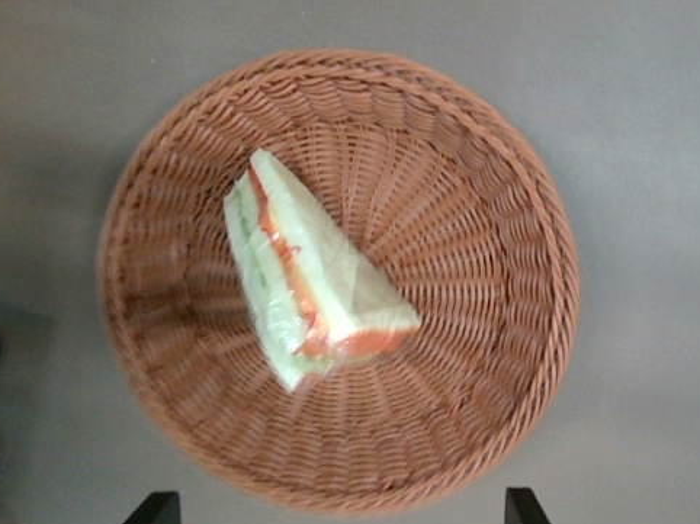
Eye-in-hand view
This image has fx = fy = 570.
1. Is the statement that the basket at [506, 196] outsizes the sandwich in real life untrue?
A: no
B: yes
A
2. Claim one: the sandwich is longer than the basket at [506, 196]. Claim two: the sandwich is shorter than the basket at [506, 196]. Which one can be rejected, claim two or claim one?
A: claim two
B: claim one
B
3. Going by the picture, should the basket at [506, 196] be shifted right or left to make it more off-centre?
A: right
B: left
A
